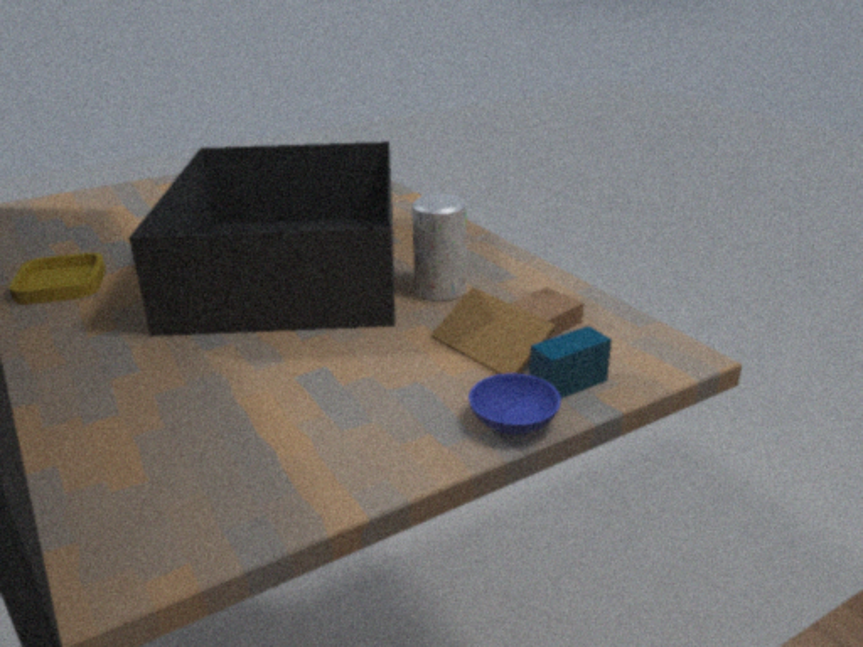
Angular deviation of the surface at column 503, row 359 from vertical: 59 degrees
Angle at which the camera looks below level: 28 degrees
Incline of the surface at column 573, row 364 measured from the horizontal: 90 degrees
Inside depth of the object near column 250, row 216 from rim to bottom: 122 millimeters
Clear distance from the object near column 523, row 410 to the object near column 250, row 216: 186 millimeters
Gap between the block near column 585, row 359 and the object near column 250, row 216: 198 millimeters
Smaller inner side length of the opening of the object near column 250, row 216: 282 millimeters
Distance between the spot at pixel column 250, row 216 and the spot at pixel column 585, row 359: 664 millimeters
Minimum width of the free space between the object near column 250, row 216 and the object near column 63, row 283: 104 millimeters
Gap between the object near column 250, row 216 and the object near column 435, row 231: 26 millimeters
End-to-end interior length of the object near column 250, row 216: 363 millimeters
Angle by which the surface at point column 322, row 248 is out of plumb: 0 degrees
